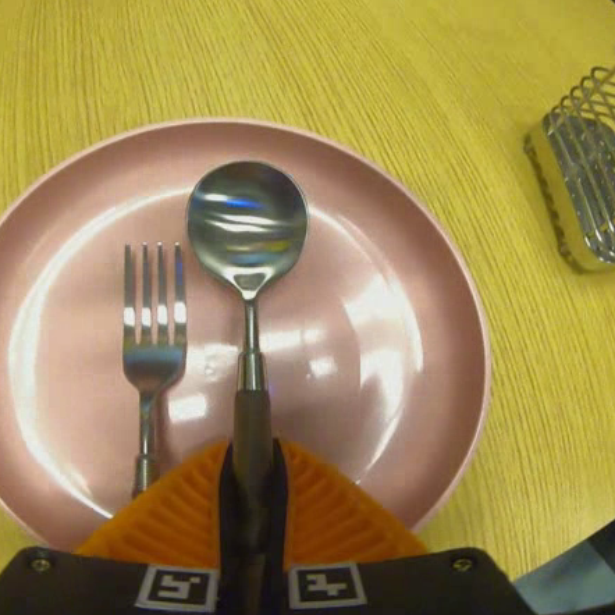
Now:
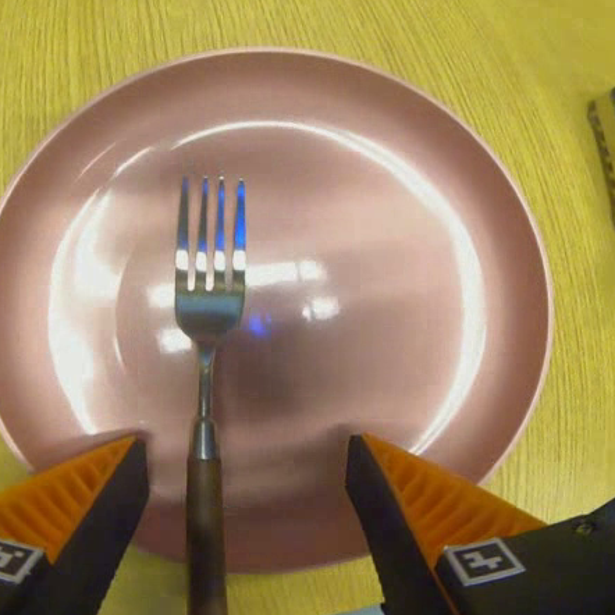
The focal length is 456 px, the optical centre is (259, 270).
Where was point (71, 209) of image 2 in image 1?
[26, 282]
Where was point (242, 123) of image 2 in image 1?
[171, 195]
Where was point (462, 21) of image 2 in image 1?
[385, 71]
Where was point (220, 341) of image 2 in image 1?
[162, 388]
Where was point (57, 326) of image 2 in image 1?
[19, 386]
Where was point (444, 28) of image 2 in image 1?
[367, 81]
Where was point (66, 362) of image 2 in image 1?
[28, 418]
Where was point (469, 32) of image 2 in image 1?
[393, 81]
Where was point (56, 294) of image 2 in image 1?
[16, 357]
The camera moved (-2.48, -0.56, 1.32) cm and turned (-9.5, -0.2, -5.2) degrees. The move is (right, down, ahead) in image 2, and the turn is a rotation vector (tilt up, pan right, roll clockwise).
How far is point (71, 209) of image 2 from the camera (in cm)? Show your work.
Match in image 1: (26, 282)
Lens distortion: too large to triangulate
Estimated depth ≈ 14.8 cm
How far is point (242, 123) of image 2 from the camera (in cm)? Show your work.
Match in image 1: (171, 195)
Lens distortion: too large to triangulate
Estimated depth ≈ 16.4 cm
